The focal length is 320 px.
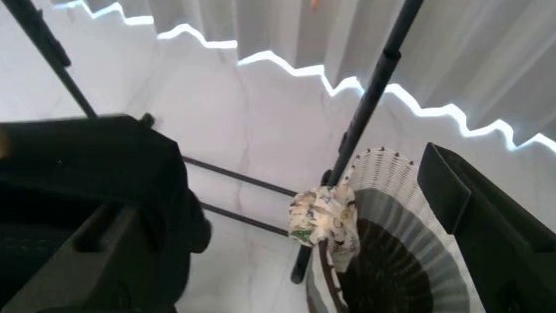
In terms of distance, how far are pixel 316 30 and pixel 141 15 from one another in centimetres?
79.2

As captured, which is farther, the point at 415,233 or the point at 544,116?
the point at 544,116

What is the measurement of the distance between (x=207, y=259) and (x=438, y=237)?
2.143 ft

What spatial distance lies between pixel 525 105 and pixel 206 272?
127.5 cm

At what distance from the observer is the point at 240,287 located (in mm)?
953

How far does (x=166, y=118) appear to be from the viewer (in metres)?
1.216

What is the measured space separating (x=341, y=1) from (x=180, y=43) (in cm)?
70.4

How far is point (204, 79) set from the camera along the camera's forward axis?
1.319 m

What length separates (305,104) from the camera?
130.6 cm

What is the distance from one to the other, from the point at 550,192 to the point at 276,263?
108.2 centimetres

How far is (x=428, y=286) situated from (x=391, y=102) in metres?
0.785

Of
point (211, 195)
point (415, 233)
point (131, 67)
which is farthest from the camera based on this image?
point (131, 67)

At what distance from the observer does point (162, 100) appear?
1.252m

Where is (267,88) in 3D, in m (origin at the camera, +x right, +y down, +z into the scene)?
(-0.045, -0.278, 1.326)

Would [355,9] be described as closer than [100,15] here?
Yes

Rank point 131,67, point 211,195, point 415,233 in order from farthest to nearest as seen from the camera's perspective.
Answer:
point 131,67 > point 211,195 > point 415,233

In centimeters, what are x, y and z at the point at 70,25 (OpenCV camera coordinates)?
(-89.7, -56.5, 137.6)

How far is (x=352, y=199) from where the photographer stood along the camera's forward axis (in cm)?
66.4

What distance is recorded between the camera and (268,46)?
1.385m

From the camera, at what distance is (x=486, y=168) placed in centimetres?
123.9

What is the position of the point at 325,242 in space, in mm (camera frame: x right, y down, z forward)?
(87, 156, 582)

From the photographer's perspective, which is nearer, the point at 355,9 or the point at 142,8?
the point at 355,9

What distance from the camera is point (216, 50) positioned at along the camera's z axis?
1.391m
